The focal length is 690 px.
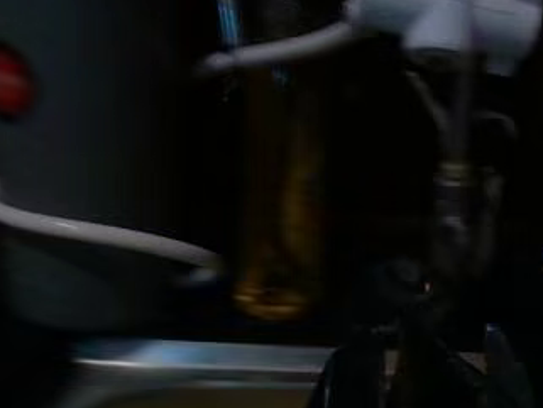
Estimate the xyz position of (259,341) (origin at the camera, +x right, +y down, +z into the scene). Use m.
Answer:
(-0.007, 0.090, 0.457)

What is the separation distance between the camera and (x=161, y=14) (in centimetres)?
41.5

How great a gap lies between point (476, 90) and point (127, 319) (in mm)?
266

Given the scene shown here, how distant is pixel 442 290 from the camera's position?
46.5 cm

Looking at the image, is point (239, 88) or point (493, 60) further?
point (239, 88)

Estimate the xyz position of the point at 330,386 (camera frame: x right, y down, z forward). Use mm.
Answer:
(7, 23, 84)

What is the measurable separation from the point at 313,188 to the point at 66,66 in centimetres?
15.7

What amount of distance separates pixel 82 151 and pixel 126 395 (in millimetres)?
147

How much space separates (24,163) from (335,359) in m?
0.366

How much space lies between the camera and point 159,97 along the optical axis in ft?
1.403

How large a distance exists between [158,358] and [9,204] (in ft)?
0.419

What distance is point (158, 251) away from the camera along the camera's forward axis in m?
0.414

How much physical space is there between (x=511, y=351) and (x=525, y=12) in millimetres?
224

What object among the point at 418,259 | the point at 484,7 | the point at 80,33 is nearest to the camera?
the point at 484,7

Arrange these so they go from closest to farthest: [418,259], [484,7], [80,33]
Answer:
[484,7] → [80,33] → [418,259]

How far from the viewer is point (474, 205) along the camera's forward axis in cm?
44.1

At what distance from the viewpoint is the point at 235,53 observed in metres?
0.427

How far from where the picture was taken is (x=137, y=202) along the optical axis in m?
0.431

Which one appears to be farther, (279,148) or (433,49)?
(279,148)

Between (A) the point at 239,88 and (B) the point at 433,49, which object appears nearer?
(B) the point at 433,49

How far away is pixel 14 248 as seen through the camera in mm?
446

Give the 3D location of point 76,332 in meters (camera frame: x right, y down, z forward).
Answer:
(-0.120, 0.081, 0.450)

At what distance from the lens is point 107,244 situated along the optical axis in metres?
0.425
